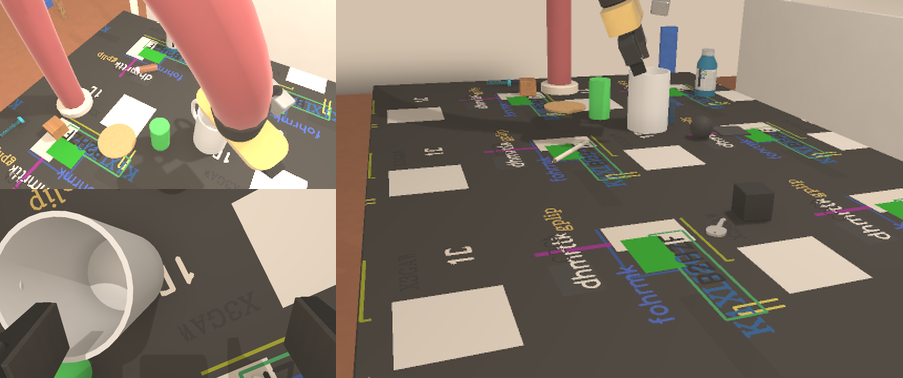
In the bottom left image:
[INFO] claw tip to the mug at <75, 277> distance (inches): 6
